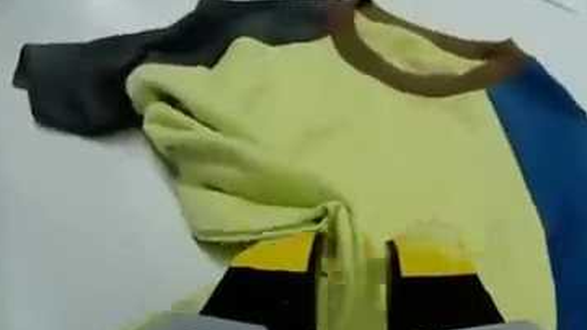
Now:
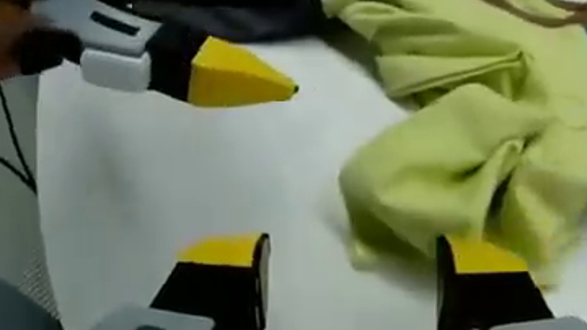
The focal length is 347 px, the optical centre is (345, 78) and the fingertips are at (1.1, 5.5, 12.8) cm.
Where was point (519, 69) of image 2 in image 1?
[327, 231]
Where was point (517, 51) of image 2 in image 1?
[328, 202]
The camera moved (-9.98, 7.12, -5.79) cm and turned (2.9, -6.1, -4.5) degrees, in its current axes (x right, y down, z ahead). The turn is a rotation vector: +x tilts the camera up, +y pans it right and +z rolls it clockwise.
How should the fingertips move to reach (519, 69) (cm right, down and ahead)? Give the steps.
In image 1: (327, 231)
Lens distortion: noticeable, but triangulation still works here
Corrected for the turn = (327, 231) rotated by (-2.9, 6.1, 4.5) degrees = (351, 252)
Parallax in y = 252 - 69 = 183 px
Pixels from centre = 252 - 78 = 174 px
Depth = (focal length * move down - pixels from centre * move ahead) / parallax = (347 * 7.12 - 174 * (-5.79)) / 183 = (2470.64 - (-1007.46)) / 183 = 3478.1 / 183 = 19.0 cm
Right of the camera ~ 10.5 cm
Down from the camera ~ -0.5 cm
Offset = (right, down, depth) - fingertips = (10.5, -0.5, 19.0) - (1.1, 5.5, 12.8) = (9.4, -6.0, 6.2) cm
Would closing now pinch that exact spot? no
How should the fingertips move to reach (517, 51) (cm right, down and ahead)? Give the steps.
In image 1: (328, 202)
Lens distortion: noticeable, but triangulation still works here
Corrected for the turn = (328, 202) rotated by (-2.9, 6.1, 4.5) degrees = (354, 222)
Parallax in y = 222 - 51 = 171 px
Pixels from centre = 222 - 78 = 144 px
Depth = (focal length * move down - pixels from centre * move ahead) / parallax = (347 * 7.12 - 144 * (-5.79)) / 171 = (2470.64 - (-833.76)) / 171 = 3304.4 / 171 = 19.3 cm
Right of the camera ~ 10.5 cm
Down from the camera ~ -1.7 cm
Offset = (right, down, depth) - fingertips = (10.5, -1.7, 19.3) - (1.1, 5.5, 12.8) = (9.4, -7.2, 6.5) cm
Would closing now pinch that exact spot? no
